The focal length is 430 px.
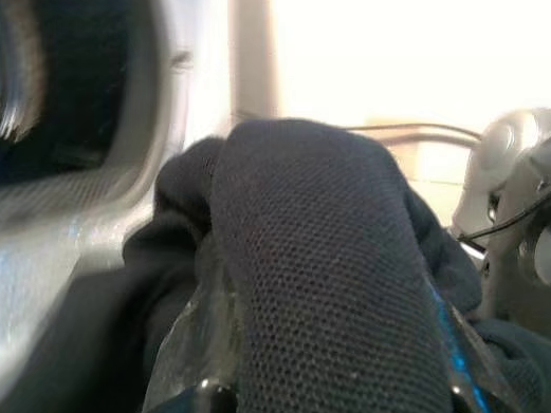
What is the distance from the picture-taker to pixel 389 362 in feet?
0.180

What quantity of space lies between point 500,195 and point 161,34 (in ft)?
1.091

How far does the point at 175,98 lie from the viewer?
41.9cm

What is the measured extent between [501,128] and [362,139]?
1.094 feet

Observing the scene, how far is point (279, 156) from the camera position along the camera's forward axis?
0.069m

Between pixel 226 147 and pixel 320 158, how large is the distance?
0.020 metres

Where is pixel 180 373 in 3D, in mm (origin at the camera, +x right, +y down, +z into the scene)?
(-14, 24, 61)

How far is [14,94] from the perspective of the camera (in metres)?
0.625

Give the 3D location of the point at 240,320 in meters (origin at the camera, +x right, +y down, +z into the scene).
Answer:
(-0.005, 0.016, 0.062)

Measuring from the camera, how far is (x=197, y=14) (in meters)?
0.398

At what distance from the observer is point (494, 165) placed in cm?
35.7

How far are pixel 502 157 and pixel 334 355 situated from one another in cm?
35.0

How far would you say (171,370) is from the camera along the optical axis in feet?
0.207

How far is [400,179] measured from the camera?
0.078 meters

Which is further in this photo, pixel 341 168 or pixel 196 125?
pixel 196 125

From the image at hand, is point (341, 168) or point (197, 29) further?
point (197, 29)

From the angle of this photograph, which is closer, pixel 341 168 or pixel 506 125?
pixel 341 168

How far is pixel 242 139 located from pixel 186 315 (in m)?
0.032

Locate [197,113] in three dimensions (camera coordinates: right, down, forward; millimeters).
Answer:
(-76, -90, 416)

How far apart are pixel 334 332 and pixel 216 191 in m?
0.034

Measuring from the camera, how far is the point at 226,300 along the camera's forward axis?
0.211ft
